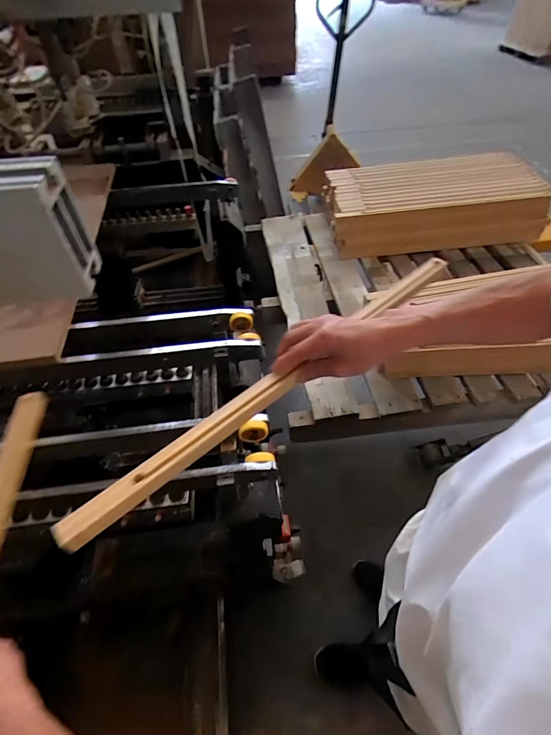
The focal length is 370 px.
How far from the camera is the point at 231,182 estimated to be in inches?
44.86

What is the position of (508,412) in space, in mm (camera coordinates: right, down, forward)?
(562, 109, 883)

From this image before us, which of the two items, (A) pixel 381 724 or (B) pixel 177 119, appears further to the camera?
(B) pixel 177 119

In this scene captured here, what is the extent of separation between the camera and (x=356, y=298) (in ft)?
3.615

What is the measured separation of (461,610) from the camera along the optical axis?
0.792 ft

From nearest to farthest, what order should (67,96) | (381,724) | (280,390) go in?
1. (280,390)
2. (381,724)
3. (67,96)

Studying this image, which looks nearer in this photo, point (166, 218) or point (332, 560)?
point (166, 218)

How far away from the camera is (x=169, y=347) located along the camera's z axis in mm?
676

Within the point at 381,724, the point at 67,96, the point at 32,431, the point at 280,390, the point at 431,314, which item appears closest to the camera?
the point at 431,314

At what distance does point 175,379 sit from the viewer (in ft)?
2.623

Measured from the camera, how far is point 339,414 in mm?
843

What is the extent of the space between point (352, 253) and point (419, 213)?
0.229 meters

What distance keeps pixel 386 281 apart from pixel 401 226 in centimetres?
18.4

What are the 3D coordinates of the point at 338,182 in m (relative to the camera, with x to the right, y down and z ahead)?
(0.219, -0.639, 1.267)

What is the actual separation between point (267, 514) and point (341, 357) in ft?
1.121

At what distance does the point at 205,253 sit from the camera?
209.6cm

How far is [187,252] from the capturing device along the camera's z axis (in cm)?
210.3

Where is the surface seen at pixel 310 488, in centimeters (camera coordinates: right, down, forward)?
(15.3, 53.4, 161.6)

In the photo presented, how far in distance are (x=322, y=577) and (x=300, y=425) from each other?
34.84 inches

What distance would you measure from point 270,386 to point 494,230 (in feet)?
3.738

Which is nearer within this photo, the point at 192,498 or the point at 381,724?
the point at 192,498

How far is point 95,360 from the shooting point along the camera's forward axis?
67.7cm

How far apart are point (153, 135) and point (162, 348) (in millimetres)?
1698
